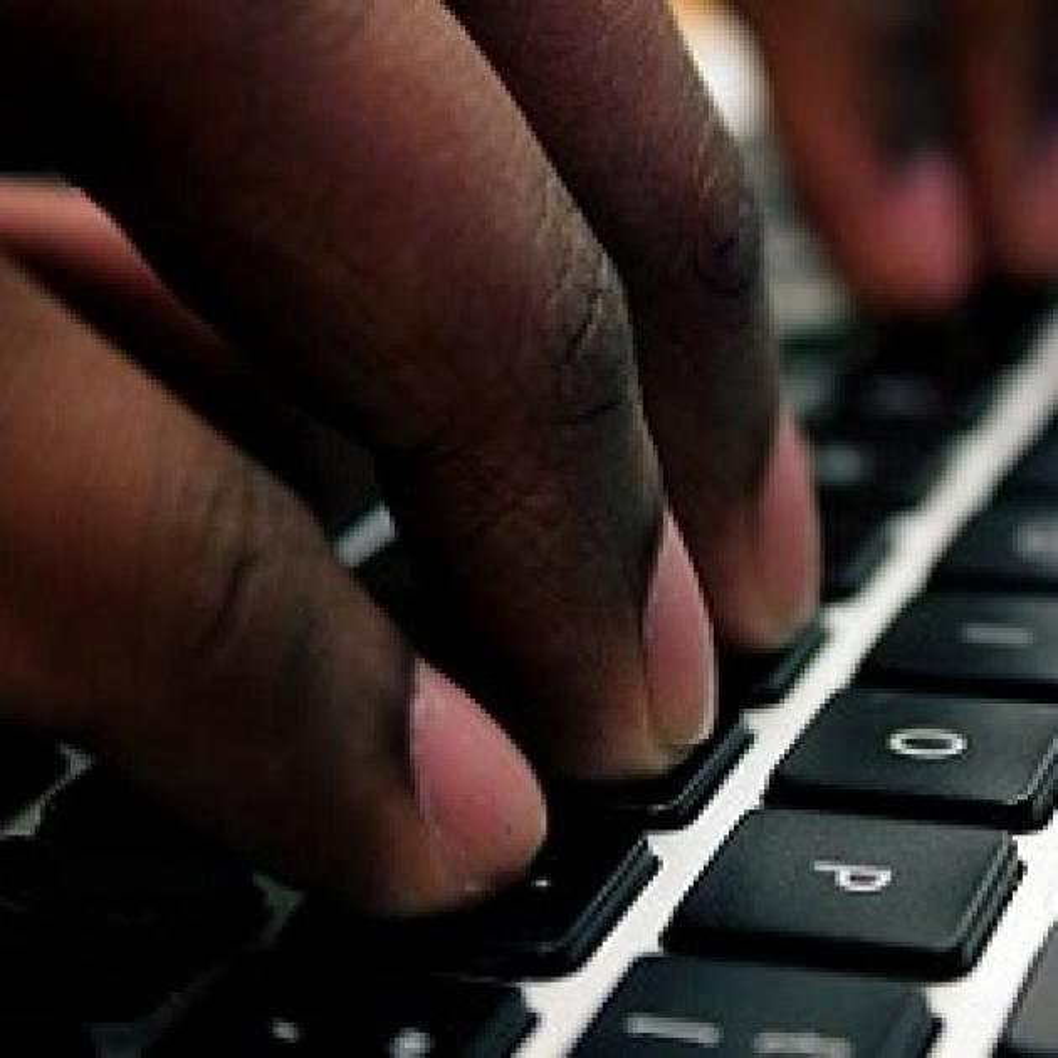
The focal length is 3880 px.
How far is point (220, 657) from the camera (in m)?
0.16
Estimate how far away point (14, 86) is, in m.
0.16
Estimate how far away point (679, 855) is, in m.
0.17
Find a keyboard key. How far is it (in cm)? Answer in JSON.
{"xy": [511, 917], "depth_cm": 16.6}
